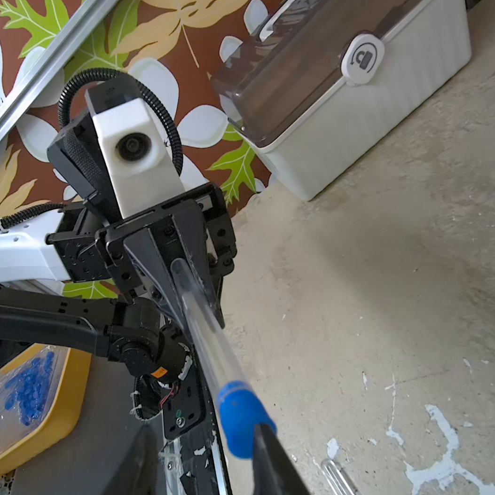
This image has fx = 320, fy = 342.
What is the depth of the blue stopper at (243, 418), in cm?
10.2
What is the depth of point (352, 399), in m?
0.33
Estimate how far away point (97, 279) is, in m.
0.33
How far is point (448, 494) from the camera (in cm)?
24.8
